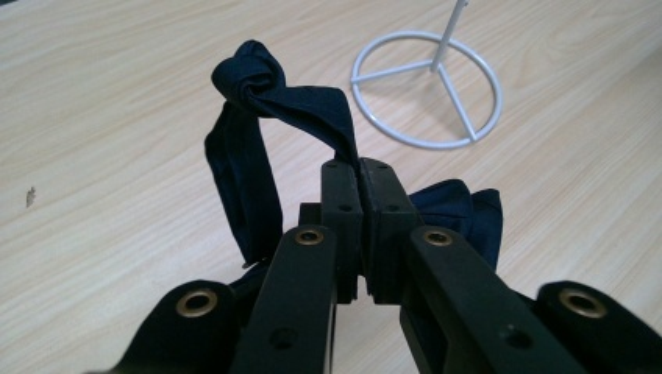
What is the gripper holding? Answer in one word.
Cloth
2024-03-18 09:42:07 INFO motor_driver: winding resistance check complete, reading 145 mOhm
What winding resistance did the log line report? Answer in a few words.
145 mOhm
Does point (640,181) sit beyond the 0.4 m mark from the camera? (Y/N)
N.
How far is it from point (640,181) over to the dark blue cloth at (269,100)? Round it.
0.33 m.
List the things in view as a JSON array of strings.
["robot gripper", "dark blue fabric", "white wire stand", "wooden surface"]
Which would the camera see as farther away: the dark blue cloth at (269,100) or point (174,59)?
Point (174,59).
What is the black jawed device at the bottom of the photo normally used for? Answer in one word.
Gripping
